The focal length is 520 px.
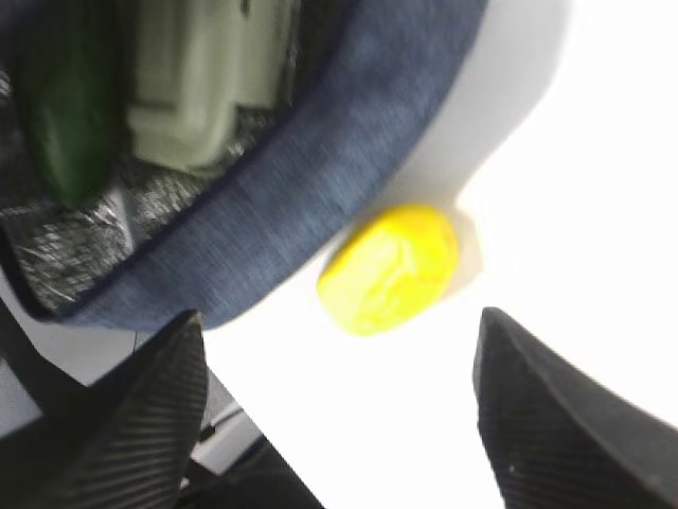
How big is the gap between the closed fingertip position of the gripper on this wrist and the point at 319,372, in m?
0.165

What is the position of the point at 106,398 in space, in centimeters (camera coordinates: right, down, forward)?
(-3.7, 2.6, 8.4)

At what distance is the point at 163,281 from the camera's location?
0.191 m

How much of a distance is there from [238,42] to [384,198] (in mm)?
91

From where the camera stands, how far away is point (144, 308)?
192 millimetres

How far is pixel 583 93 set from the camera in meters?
0.189

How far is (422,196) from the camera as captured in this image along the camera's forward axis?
22.9 cm

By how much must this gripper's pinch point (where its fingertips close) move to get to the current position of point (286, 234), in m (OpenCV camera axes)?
(-0.020, -0.026, 0.077)

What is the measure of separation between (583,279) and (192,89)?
6.58 inches

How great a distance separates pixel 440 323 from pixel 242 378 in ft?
0.458

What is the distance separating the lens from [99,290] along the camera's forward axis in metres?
0.186

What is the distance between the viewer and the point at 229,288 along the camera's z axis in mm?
200

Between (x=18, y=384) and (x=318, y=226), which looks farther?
(x=18, y=384)

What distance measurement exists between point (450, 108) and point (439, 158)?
0.069ft

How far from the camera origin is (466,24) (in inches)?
6.71

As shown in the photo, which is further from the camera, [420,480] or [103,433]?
[420,480]

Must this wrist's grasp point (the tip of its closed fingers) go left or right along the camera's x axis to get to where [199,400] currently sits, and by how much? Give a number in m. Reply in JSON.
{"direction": "left", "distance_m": 0.030}

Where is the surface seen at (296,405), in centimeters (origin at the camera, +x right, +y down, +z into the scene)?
(-2.5, 9.5, 29.1)

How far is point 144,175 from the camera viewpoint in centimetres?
23.9

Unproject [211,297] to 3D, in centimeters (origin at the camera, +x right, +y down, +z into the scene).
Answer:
(-5.0, 2.4, 19.9)

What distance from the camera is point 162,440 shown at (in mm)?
96

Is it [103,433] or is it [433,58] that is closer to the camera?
[103,433]

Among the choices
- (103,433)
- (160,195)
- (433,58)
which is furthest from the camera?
(160,195)

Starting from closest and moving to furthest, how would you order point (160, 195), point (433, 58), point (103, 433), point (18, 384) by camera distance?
point (103, 433) → point (433, 58) → point (160, 195) → point (18, 384)

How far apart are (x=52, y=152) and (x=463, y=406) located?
0.674 feet

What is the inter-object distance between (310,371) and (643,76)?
0.203 metres

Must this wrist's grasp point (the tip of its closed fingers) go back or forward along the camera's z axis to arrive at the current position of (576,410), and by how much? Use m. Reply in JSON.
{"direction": "back", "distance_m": 0.043}
